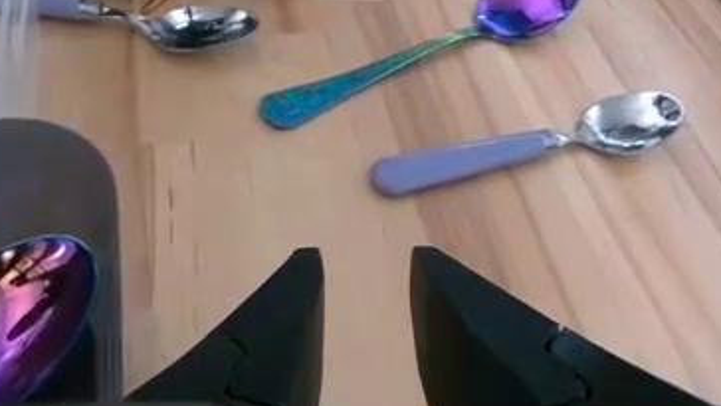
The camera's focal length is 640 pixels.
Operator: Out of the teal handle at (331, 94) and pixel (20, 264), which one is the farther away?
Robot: teal handle at (331, 94)
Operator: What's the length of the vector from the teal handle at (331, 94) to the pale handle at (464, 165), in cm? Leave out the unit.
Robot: 6.8
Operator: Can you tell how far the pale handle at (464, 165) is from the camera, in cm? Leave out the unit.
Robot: 28.5
